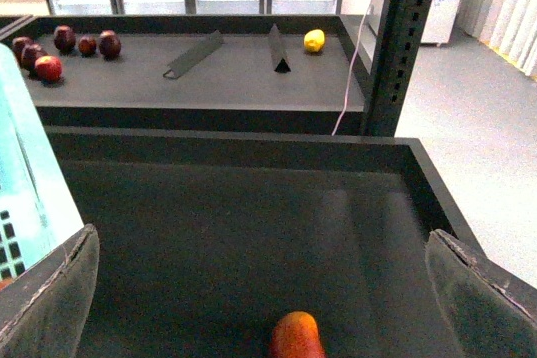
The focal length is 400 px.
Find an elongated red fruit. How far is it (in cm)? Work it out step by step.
Location: (298, 354)
Edge pixels: (269, 349), (324, 349)
Apparent size = 324 - 269 = 55 px
Real size ~ 6.4 cm
Depth = focal length * real size / apparent size = 400 * 6.4 / 55 = 46.5 cm
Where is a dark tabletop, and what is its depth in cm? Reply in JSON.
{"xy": [210, 238], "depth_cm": 65.0}
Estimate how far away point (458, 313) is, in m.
0.087
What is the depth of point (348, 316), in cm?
51.9
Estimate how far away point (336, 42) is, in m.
1.377
